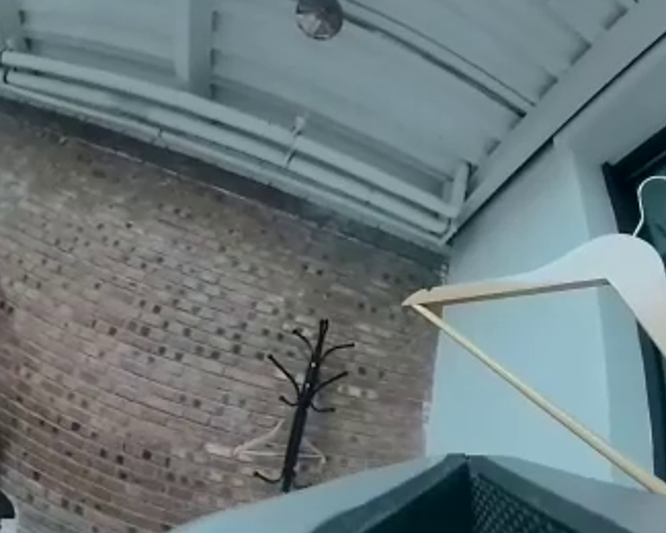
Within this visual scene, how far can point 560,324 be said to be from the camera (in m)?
0.784

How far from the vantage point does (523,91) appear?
47.32 inches

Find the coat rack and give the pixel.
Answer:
(306, 396)

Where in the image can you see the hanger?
(621, 279)

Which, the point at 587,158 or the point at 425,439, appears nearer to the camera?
the point at 587,158

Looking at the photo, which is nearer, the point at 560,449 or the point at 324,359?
the point at 560,449

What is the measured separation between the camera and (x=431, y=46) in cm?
124.4

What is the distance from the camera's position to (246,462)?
1.282 metres

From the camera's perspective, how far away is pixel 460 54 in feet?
3.993

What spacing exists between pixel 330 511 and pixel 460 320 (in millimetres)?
1554

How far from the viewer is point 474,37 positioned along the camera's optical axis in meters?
1.129

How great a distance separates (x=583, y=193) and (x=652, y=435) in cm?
89.3

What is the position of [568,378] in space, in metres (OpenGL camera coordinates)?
(0.661, -0.323, -0.674)

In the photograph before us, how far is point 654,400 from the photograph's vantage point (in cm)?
49.4

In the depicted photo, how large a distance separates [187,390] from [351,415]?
0.760 meters

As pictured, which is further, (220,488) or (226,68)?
(226,68)

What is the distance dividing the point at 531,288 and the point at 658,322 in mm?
105

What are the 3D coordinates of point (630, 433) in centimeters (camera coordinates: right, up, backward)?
(73.7, -43.7, -47.3)

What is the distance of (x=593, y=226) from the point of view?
0.815 m
